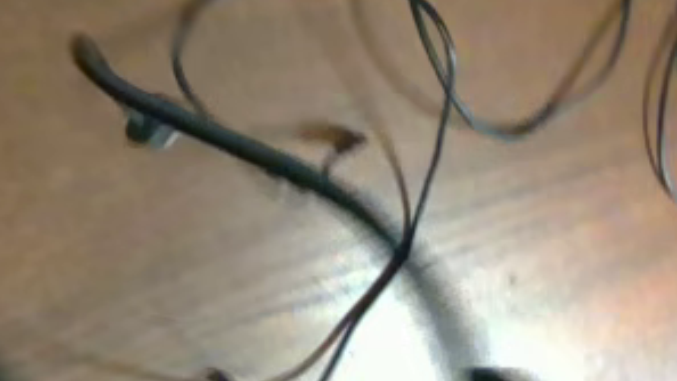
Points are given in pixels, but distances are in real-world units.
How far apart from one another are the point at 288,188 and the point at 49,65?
0.119 meters

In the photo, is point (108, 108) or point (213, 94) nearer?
point (108, 108)

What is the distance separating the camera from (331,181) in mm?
350

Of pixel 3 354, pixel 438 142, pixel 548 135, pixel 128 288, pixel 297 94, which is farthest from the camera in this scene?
pixel 548 135

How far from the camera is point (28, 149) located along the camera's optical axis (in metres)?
0.266

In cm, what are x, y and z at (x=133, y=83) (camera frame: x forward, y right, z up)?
(28.9, -8.3, 4.3)

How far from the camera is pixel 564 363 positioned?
1.496 ft

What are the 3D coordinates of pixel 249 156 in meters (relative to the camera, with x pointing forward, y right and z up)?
(0.323, -0.040, 0.015)

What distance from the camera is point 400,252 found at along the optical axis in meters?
0.376

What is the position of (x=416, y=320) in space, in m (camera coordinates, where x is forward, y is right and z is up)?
(0.386, 0.038, -0.065)

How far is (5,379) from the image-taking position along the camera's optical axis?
0.267 metres

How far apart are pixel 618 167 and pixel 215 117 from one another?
0.917 ft

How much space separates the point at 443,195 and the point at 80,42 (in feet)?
0.660

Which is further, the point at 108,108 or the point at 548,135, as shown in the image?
the point at 548,135

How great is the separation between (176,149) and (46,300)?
3.08 inches

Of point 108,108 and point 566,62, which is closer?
point 108,108

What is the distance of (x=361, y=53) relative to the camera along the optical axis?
356 millimetres

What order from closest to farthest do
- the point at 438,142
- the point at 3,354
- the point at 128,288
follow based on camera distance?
the point at 3,354, the point at 128,288, the point at 438,142

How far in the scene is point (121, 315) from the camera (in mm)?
292

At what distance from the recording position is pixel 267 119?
1.074 ft

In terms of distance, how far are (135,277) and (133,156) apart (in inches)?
1.92

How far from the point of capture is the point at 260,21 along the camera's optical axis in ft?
1.057

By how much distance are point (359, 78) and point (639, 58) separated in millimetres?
224
